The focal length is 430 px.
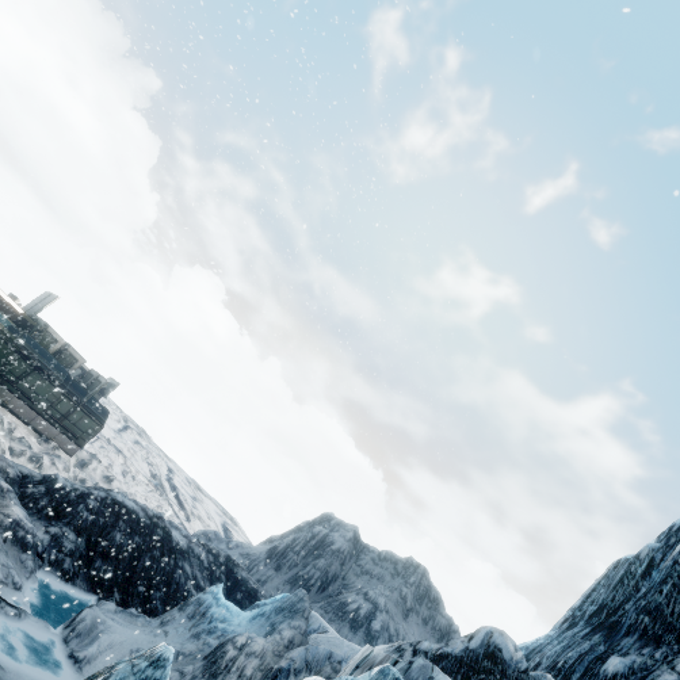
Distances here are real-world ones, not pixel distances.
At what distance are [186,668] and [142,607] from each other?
7390 mm

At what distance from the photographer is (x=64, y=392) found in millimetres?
27536

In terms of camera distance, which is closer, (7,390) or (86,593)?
(86,593)

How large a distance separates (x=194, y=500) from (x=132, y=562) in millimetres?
39780

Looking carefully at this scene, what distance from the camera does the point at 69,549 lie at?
15738 millimetres

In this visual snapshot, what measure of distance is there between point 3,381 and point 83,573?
15058 mm

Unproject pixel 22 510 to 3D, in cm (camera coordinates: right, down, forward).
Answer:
(-1050, 564, 1447)

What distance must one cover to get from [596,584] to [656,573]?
272cm

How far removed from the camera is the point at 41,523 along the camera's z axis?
1586 centimetres

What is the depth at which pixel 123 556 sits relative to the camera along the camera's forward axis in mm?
18089

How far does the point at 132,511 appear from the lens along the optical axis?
19775mm

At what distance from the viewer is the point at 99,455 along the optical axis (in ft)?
118

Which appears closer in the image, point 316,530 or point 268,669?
point 268,669

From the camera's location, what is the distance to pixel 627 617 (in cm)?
1680

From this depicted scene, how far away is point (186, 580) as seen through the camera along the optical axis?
69.0ft

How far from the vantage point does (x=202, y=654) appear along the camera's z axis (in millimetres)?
12728

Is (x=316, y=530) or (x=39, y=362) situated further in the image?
(x=316, y=530)

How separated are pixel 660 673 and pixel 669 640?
174 centimetres

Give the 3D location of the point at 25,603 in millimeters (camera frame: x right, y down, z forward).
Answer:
(-8404, 7051, 11699)

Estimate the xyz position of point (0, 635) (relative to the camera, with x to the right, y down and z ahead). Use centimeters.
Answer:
(-771, 674, 997)

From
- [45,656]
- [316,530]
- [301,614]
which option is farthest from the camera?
[316,530]

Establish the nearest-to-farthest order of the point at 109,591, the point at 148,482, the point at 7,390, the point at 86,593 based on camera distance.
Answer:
the point at 86,593 < the point at 109,591 < the point at 7,390 < the point at 148,482

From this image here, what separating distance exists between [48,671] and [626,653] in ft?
59.2
